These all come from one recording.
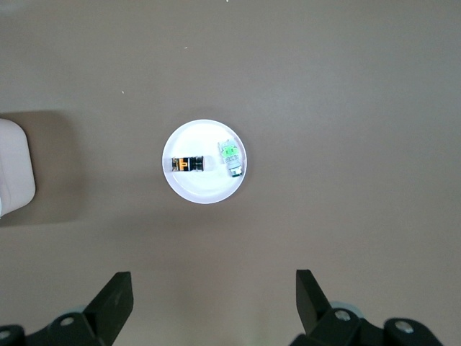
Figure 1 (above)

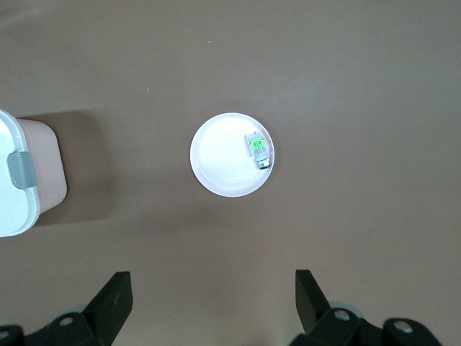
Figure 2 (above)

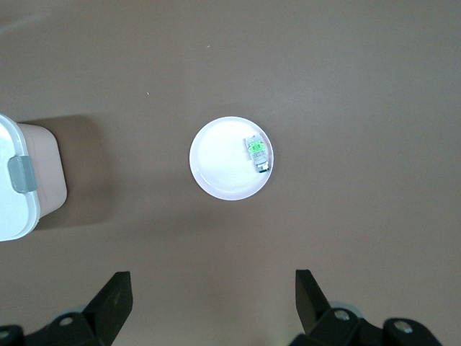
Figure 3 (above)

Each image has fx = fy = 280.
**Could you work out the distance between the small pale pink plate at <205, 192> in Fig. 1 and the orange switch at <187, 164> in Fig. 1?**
approximately 7.9 centimetres

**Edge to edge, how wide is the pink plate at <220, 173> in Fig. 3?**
approximately 18.4 centimetres

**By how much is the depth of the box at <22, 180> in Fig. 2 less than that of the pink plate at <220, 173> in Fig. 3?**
14.3 centimetres

